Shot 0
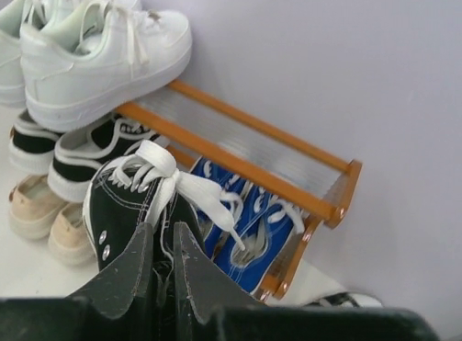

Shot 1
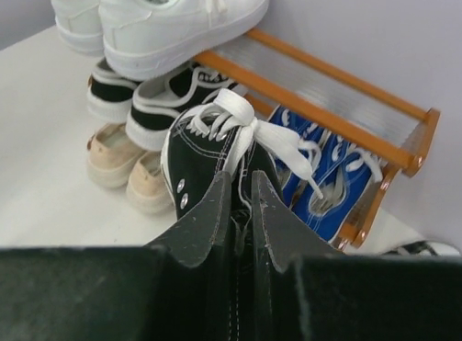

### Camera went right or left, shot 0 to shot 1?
Left.

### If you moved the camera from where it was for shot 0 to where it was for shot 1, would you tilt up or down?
Down.

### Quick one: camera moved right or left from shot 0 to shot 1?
Left.

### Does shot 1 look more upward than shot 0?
No.

